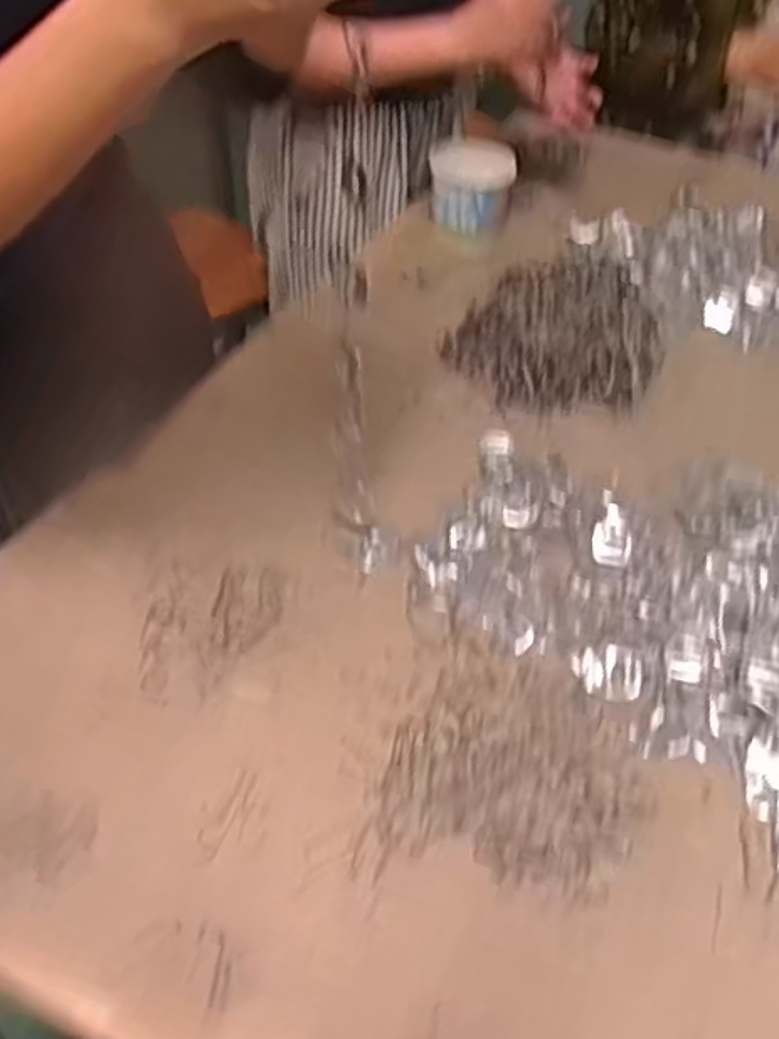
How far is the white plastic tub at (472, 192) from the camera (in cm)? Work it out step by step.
Edge pixels: (472, 138), (472, 236)
True size ≈ 10.8 cm
Apparent size = 236 - 138 = 98 px
Focal length ≈ 970 px
Depth = focal length × true size / apparent size = 970 × 10.8 / 98 = 106.9 cm
